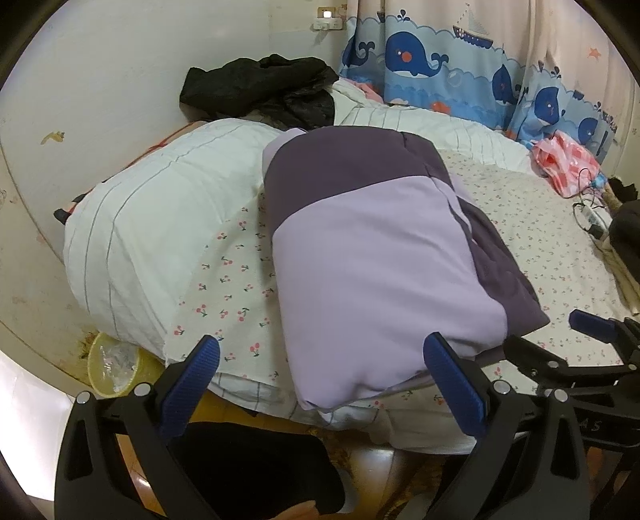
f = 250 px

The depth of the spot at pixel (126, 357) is 49.1cm.
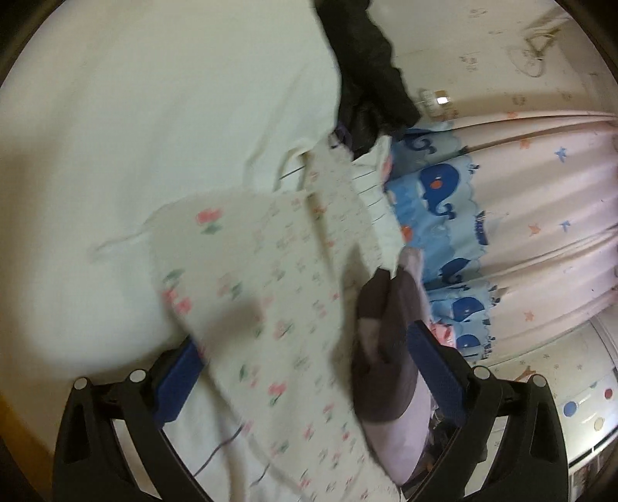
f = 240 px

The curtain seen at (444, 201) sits 107.4cm from the camera.
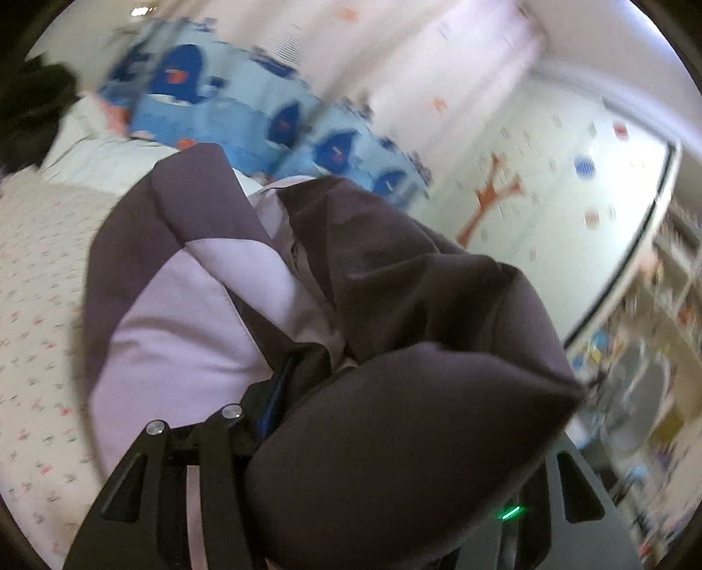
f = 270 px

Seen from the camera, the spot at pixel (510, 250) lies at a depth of 139.3cm.
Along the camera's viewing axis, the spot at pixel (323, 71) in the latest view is 87.2cm out.
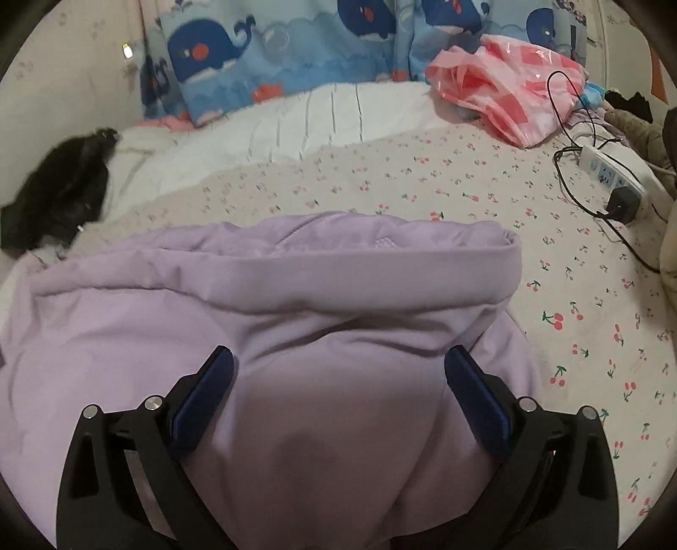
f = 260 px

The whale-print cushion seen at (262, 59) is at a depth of 57.2cm.
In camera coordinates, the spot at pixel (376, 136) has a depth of 41.7cm.
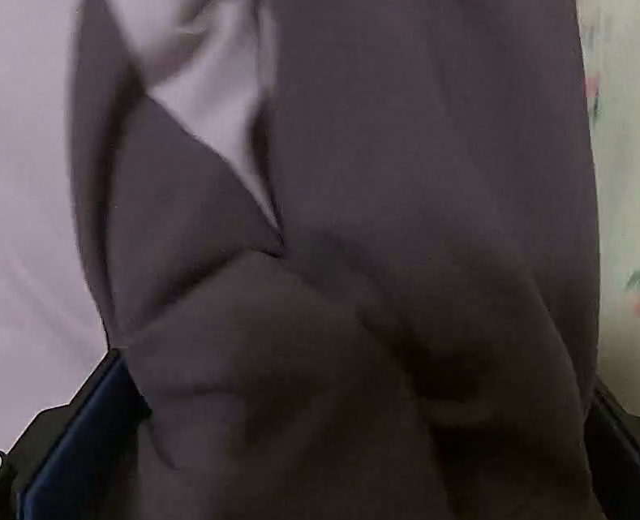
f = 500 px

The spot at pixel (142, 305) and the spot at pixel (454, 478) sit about 6.7cm from each other.
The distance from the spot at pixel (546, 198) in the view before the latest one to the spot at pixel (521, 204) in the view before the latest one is 4.7cm.
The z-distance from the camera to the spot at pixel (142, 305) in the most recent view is 9.4cm.
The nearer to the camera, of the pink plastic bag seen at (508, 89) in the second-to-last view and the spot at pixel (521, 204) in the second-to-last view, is the spot at pixel (521, 204) in the second-to-last view.
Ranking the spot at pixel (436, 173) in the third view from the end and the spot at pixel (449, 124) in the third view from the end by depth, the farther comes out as the spot at pixel (436, 173) in the third view from the end.
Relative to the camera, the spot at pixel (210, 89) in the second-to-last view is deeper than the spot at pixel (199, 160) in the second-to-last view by 11.4cm.
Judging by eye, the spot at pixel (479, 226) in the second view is 107.1cm from the camera.
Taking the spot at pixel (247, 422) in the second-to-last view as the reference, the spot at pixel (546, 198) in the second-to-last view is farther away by 11.3cm.
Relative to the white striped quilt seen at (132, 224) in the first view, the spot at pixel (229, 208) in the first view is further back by 12.9cm.
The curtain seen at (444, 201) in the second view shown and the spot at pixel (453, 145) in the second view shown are 30.7cm apart.
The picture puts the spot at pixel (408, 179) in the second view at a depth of 106.1cm.
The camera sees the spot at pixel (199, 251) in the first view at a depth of 34.6cm.
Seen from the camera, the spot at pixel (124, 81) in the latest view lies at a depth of 10.4cm.
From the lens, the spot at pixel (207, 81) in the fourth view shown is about 58.7cm away.
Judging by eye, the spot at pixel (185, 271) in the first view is 32.3cm from the camera.
